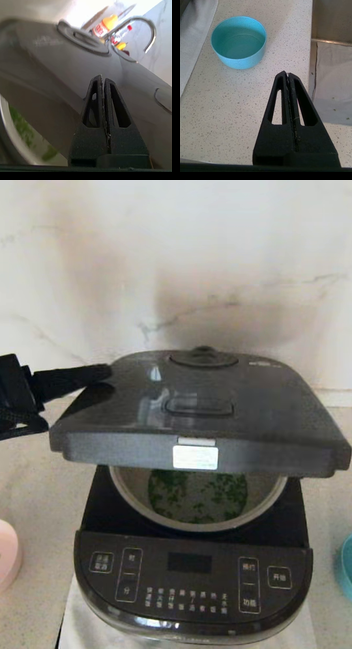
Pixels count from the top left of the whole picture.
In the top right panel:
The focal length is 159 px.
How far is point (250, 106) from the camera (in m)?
0.31
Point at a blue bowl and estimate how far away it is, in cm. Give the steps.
Pixel: (238, 41)
Edges: (233, 68), (242, 16)
Size in the image = sqrt((242 - 233)^2 + (68 - 16)^2) = 53 px
Actual size ≈ 10.6 cm
Distance = focal length * actual size / size in the image = 159 * 10.6 / 53 = 31.8 cm
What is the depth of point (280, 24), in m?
0.40
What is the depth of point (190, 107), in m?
0.31
